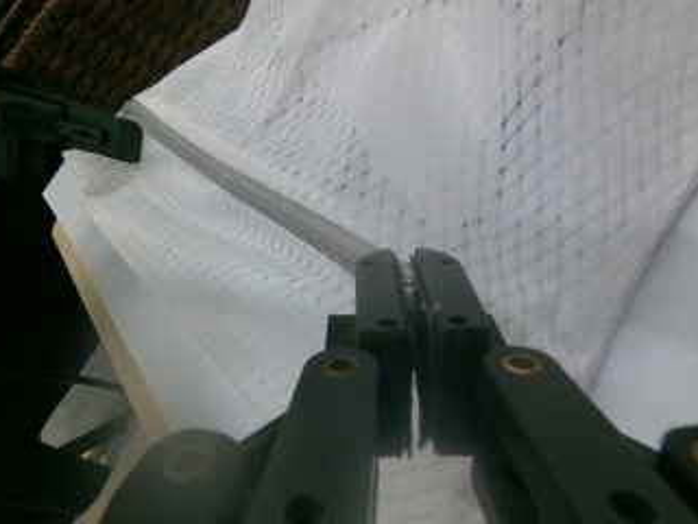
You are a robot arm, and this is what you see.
[INFO] depth of point 221,415: 9.1 inches
[INFO] depth of point 217,271: 7.8 inches
[INFO] depth of point 75,492: 20.8 inches
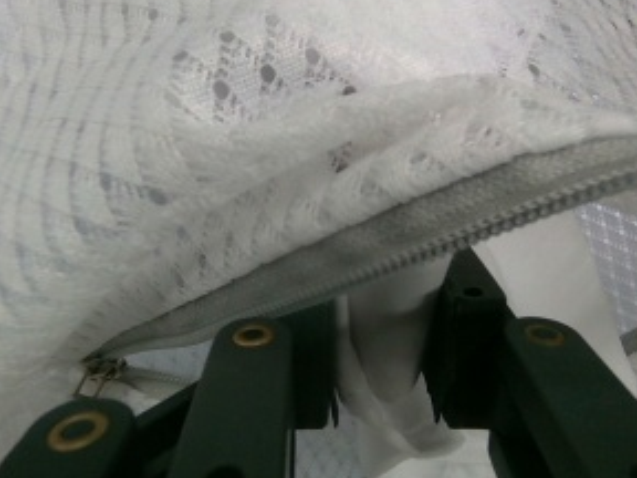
[INFO] depth of point 299,346: 3.1 inches
[INFO] depth of point 500,454: 3.0 inches
[INFO] depth of point 348,357: 3.5 inches
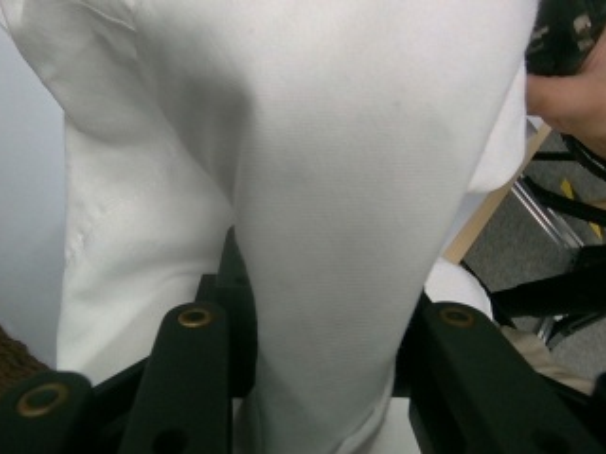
[INFO] depth of point 48,173: 9.9 inches
[INFO] depth of point 413,210: 2.4 inches
[INFO] depth of point 59,156: 10.1 inches
